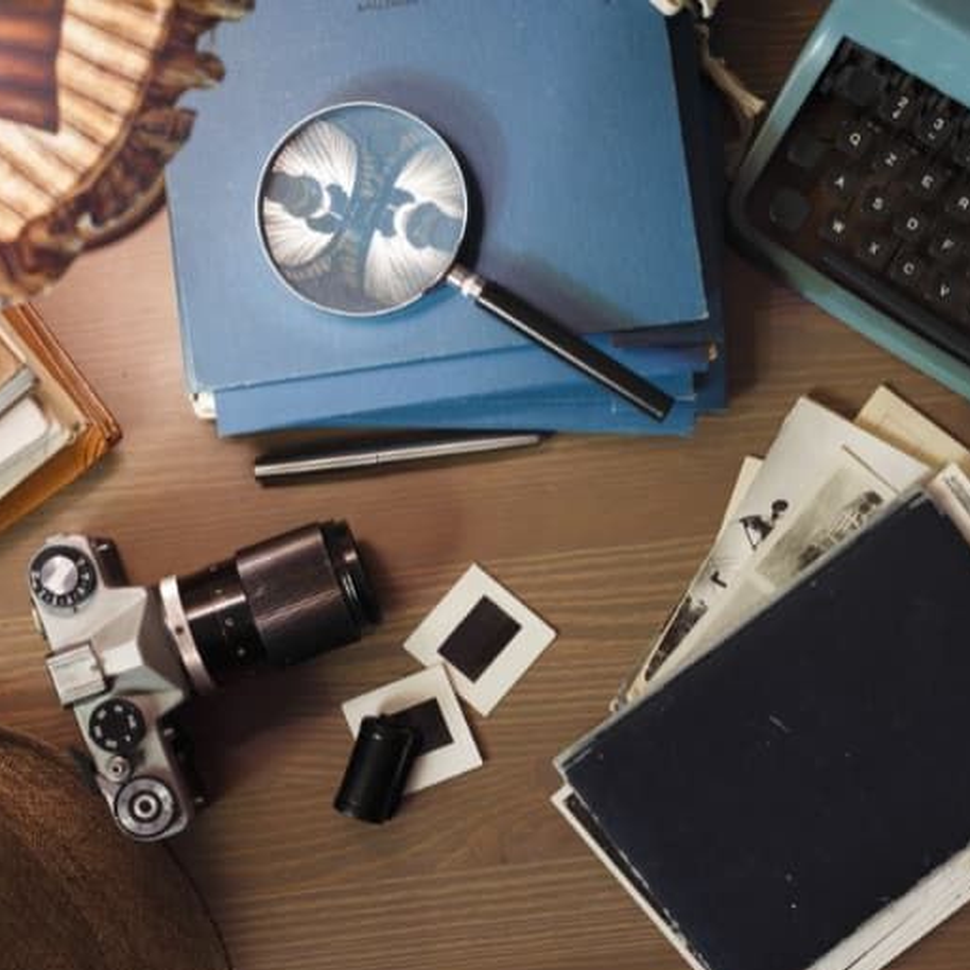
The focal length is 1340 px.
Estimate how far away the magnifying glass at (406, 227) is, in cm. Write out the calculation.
Opposite edges: (272, 266), (669, 397)
Actual size: about 24.5 cm
Size in pixels = sqrt((669 - 272)^2 + (397 - 266)^2) = 418 px
Depth = focal length * actual size / size in pixels = 1340 * 24.5 / 418 = 78.5 cm
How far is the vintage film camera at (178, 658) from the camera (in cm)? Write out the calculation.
Opposite edges: (32, 614), (379, 614)
Actual size: about 20.5 cm
Size in pixels = 379 - 32 = 347 px
Depth = focal length * actual size / size in pixels = 1340 * 20.5 / 347 = 79.2 cm
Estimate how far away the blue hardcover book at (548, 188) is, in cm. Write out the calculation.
Opposite edges: (167, 194), (720, 194)
Actual size: about 33.4 cm
Size in pixels = 720 - 167 = 553 px
Depth = focal length * actual size / size in pixels = 1340 * 33.4 / 553 = 80.9 cm
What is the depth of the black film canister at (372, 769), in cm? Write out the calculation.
Opposite edges: (398, 714), (360, 822)
Actual size: about 7.1 cm
Size in pixels = sqrt((398 - 360)^2 + (822 - 714)^2) = 114 px
Depth = focal length * actual size / size in pixels = 1340 * 7.1 / 114 = 83.5 cm
